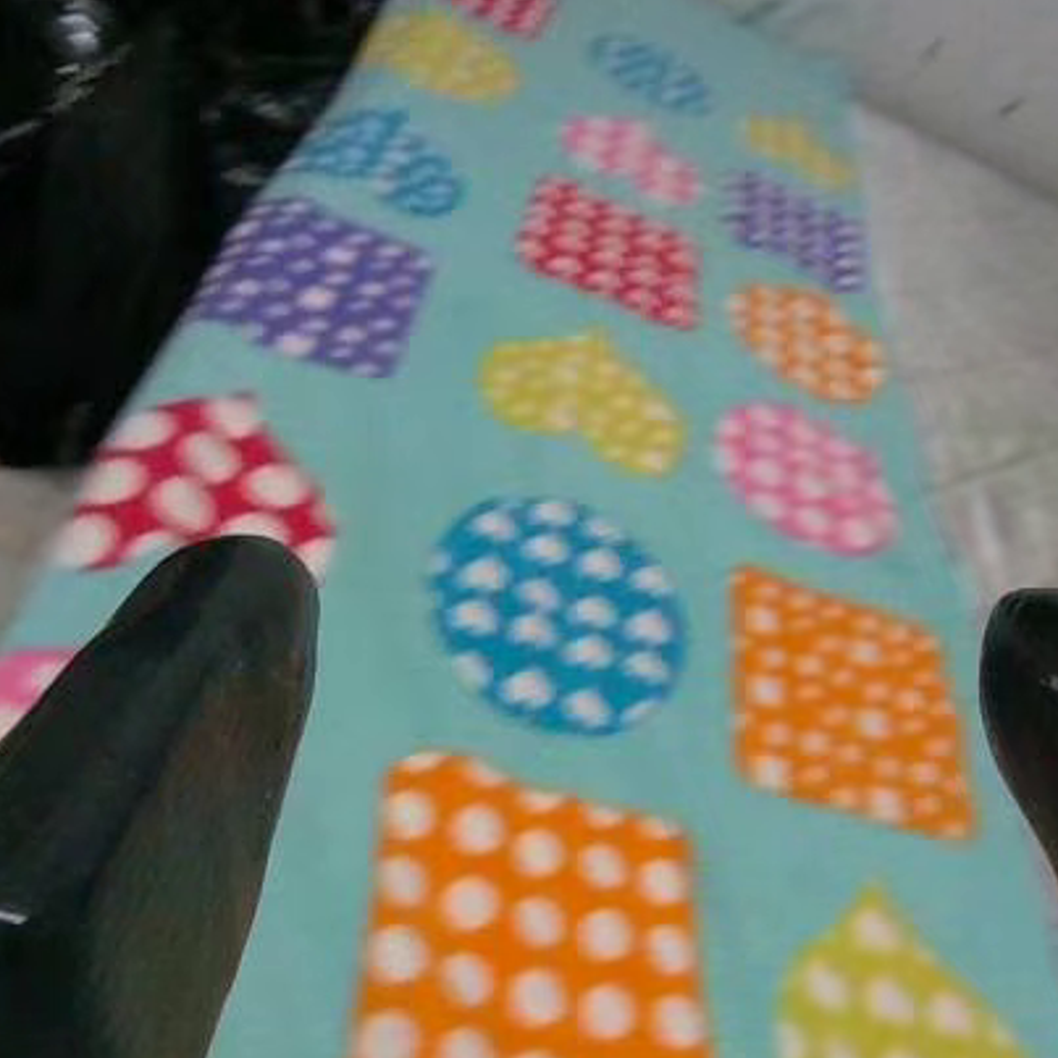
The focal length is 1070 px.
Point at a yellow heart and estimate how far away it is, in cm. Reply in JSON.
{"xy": [581, 387], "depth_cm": 63.3}
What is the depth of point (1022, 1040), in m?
0.450
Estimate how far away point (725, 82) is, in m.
1.061
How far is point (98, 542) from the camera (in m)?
0.421
